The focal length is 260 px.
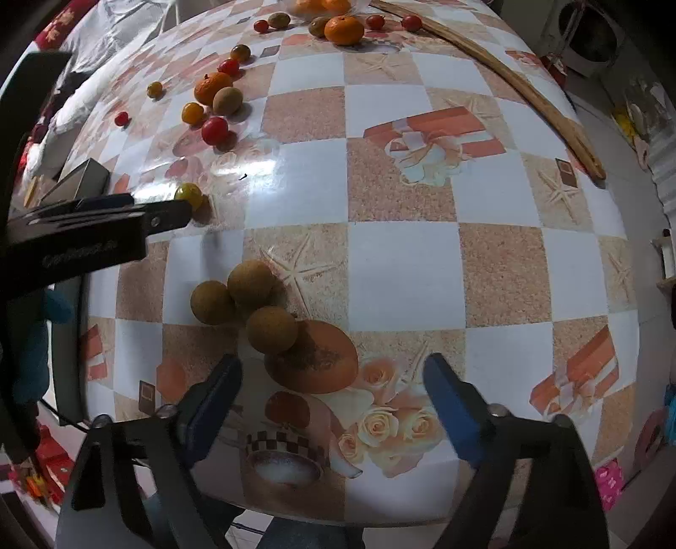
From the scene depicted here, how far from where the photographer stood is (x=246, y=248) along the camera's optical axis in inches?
6.13

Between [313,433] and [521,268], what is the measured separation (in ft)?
0.520

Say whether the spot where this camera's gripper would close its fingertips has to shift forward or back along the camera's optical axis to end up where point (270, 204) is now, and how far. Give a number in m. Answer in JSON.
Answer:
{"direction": "forward", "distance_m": 0.028}

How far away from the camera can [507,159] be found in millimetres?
139

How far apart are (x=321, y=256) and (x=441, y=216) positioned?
0.250 feet

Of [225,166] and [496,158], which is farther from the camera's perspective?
[225,166]

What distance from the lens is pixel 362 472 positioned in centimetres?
12.2

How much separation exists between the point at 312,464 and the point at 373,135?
0.212 meters

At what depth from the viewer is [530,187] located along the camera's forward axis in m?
0.135

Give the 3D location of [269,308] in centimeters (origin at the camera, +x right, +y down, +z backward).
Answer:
(-3.2, 1.0, -13.1)

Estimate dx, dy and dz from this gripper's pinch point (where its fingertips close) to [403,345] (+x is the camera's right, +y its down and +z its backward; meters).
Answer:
(0.038, -0.006, -0.006)

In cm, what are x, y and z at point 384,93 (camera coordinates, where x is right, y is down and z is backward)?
(4.1, -15.3, -15.9)

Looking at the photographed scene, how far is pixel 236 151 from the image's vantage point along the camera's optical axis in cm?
16.8

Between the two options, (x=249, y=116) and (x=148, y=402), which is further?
(x=249, y=116)

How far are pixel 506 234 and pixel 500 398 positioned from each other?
3.94 inches

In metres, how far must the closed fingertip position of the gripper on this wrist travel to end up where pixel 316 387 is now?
0.022

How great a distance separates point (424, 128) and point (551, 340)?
0.548 ft

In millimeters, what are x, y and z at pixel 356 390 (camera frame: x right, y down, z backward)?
(13, 56, -134)

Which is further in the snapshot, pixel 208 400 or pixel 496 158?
pixel 496 158

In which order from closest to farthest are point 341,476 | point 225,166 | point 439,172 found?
point 341,476 < point 439,172 < point 225,166

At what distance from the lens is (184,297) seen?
6.22 inches

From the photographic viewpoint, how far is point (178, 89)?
201 millimetres

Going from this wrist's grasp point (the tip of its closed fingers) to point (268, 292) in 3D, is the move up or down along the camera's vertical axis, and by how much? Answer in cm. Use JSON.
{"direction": "up", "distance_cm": 3.5}

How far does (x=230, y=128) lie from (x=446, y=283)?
20.0 centimetres

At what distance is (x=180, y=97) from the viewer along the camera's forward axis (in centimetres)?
19.7

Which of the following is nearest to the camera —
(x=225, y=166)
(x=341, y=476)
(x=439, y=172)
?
(x=341, y=476)

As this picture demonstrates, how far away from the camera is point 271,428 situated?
134mm
